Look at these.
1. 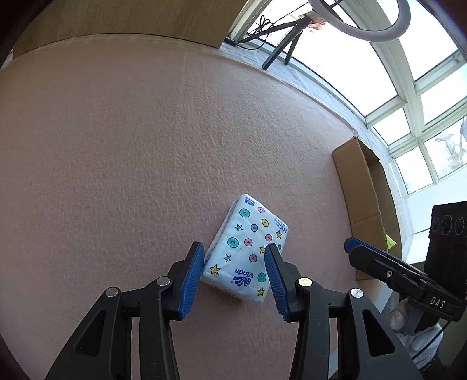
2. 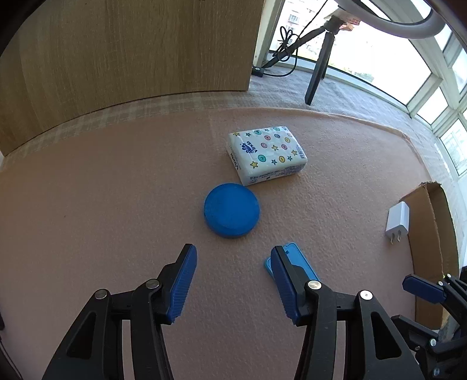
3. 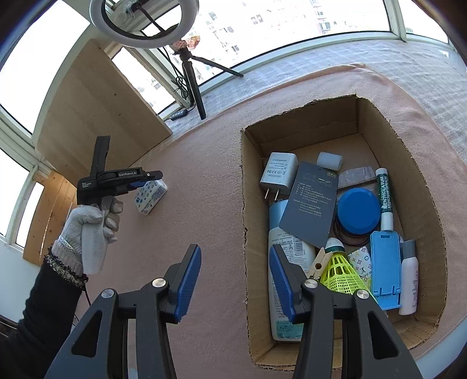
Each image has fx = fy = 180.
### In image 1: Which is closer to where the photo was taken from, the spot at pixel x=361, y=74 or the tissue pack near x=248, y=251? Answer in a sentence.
It's the tissue pack near x=248, y=251.

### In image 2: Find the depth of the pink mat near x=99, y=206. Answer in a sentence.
It's roughly 152 millimeters from the lens.

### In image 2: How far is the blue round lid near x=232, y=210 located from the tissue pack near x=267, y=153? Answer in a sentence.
The distance is about 65 millimeters.

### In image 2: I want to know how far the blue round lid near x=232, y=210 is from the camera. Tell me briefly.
159 millimeters or so.

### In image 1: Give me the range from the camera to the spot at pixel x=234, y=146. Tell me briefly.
195 millimeters or so.

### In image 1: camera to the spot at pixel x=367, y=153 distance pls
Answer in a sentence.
The spot at pixel x=367, y=153 sits about 318 millimeters away.

